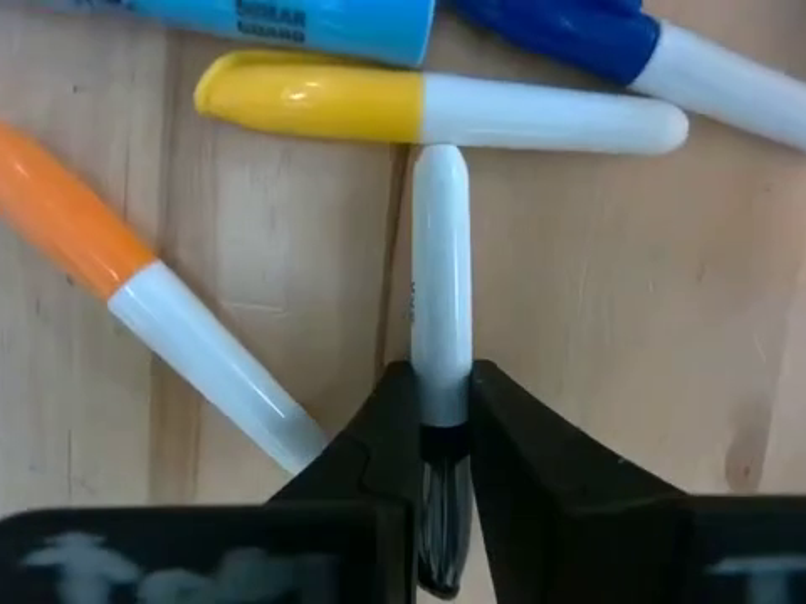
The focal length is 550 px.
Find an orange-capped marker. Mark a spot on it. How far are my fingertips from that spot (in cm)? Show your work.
Where the fingertips would meet: at (454, 393), depth ≈ 10.9 cm
Orange-capped marker: at (46, 202), depth ≈ 9.0 cm
Forward = object depth - fingertip depth = 9.0 - 10.9 = -1.9 cm
Right of the fingertips ≈ -6.9 cm
Down from the fingertips ≈ -3.5 cm
Total distance = sqrt(forward^2 + right^2 + down^2) = sqrt((-1.9)^2 + (-6.9)^2 + (-3.5)^2) = 8.0 cm
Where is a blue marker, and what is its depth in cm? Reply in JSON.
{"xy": [598, 34], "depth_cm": 9.5}
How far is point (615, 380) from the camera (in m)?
0.113
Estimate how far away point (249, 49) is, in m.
0.096
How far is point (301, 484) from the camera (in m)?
0.064
